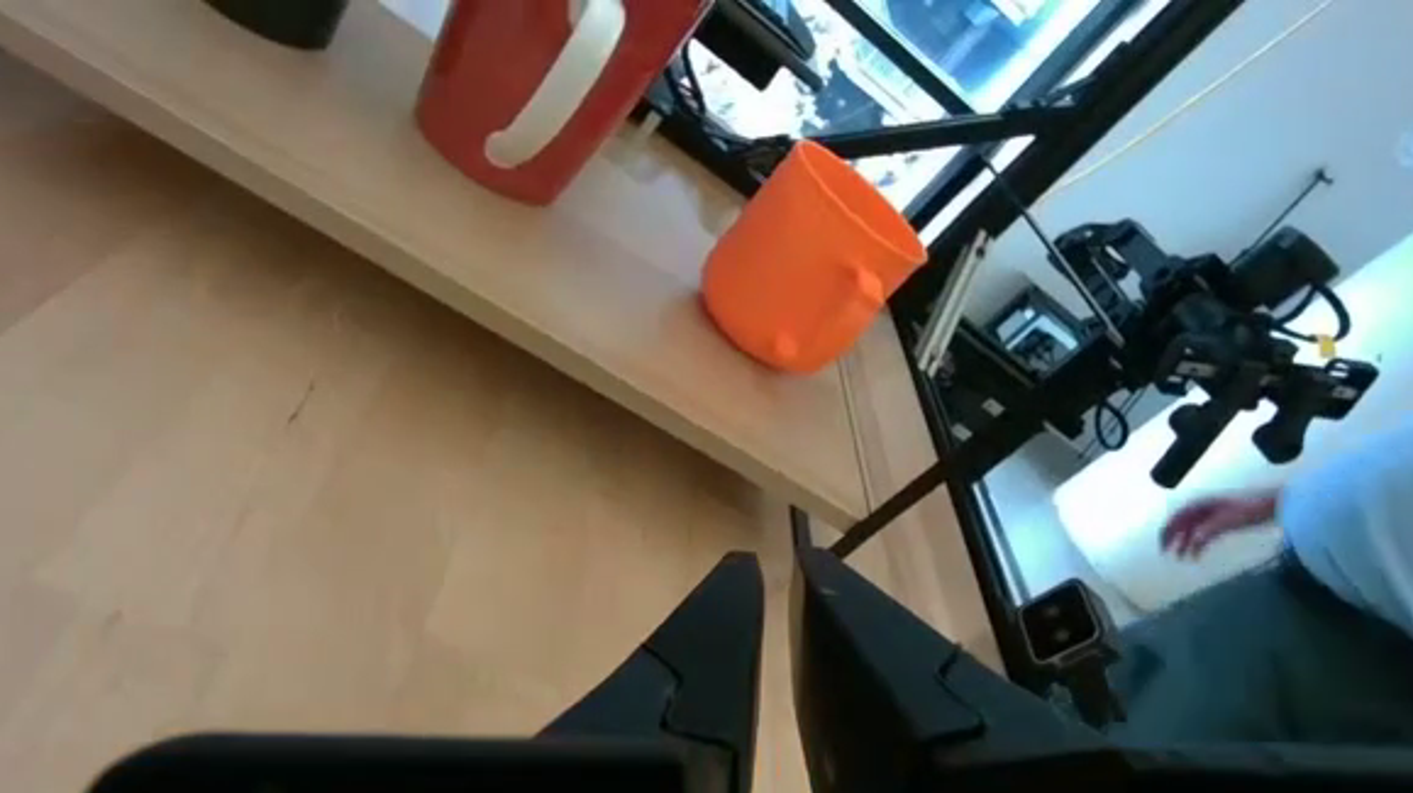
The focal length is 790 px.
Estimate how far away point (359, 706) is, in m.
0.225
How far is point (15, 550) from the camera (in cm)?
19.5
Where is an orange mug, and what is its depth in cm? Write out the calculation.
Position in the image: (821, 252)
Opposite edges: (739, 345), (872, 189)
Size in pixels = sqrt((872 - 739)^2 + (345 - 189)^2) = 205 px
Physical size ≈ 11.0 cm
Distance = focal length * physical size / size in pixels = 790 * 11.0 / 205 = 42.4 cm
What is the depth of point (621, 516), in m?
0.346
